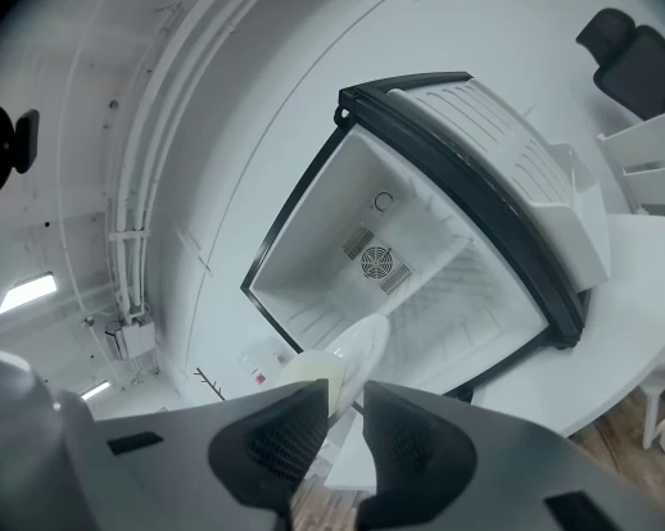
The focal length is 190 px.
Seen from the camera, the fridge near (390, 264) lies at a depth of 46.5 centimetres.
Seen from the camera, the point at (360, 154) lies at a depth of 30.3 centimetres.
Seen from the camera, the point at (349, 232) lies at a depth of 50.0 centimetres.
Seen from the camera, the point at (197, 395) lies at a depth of 256.4 centimetres.
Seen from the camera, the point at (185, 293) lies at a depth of 184.5 centimetres.
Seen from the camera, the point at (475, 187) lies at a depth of 17.5 centimetres.
